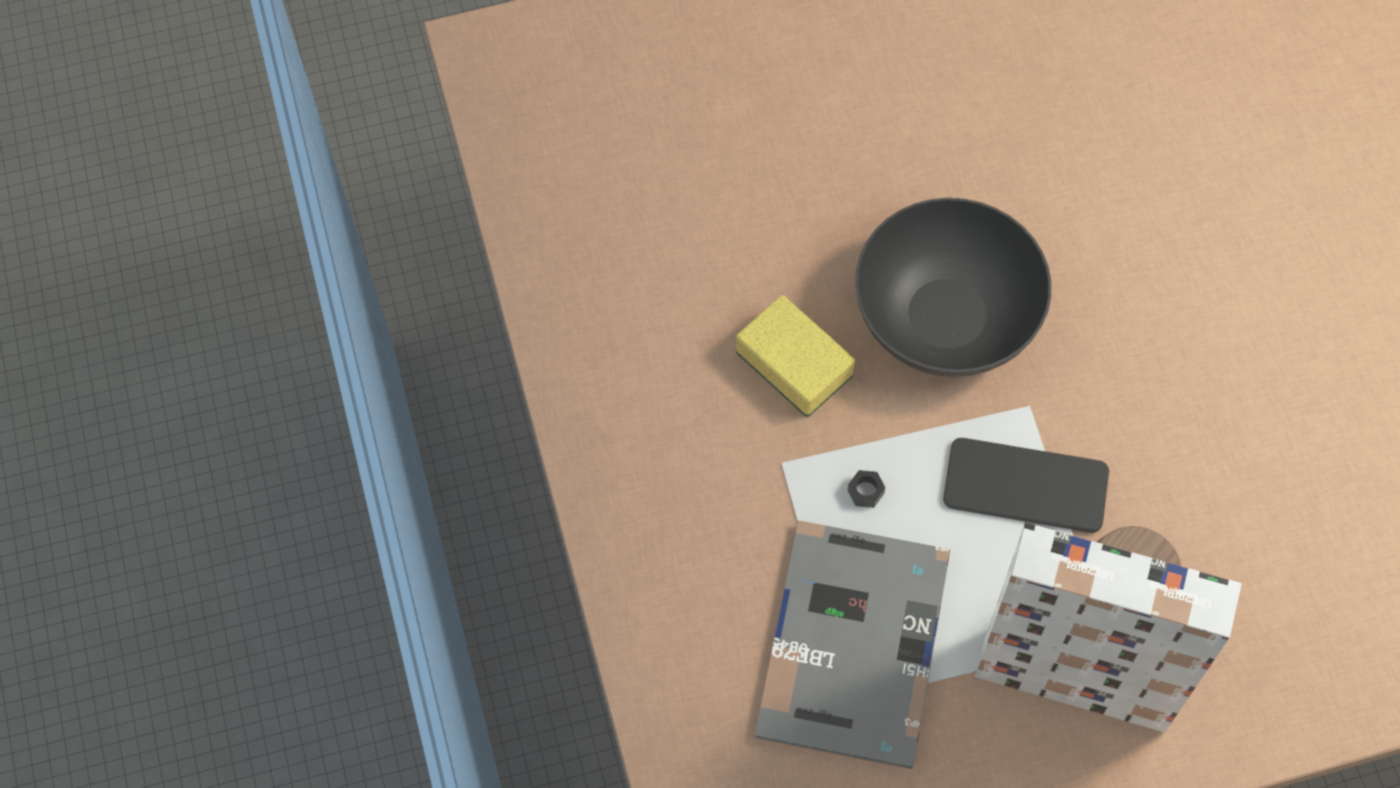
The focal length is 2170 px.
farther from viewpoint the box near (1105, 628) vs the sponge near (794, 356): sponge
real length of the sponge near (794, 356) (feet): 0.4
